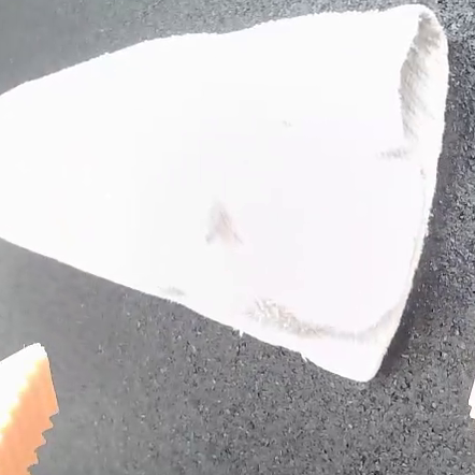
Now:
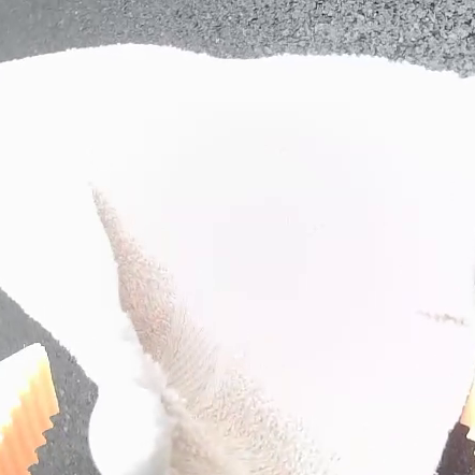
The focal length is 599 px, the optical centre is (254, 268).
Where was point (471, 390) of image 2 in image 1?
[424, 208]
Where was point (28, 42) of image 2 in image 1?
[59, 61]
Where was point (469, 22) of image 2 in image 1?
out of view
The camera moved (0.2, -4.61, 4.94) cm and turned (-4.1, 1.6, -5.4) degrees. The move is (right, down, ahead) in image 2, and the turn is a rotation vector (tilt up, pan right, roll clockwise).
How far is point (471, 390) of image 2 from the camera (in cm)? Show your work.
Match in image 1: (424, 208)
Lens distortion: too large to triangulate
Depth by eye ≈ 10.4 cm
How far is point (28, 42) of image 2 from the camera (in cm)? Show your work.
Match in image 1: (59, 61)
Lens distortion: too large to triangulate
Depth by eye ≈ 27.9 cm
